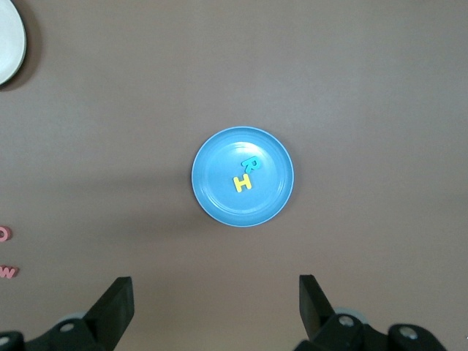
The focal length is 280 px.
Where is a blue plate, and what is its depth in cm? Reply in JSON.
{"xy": [243, 172], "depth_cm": 56.3}
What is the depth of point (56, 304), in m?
0.62
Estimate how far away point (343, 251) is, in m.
0.59
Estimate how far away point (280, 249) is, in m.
0.59
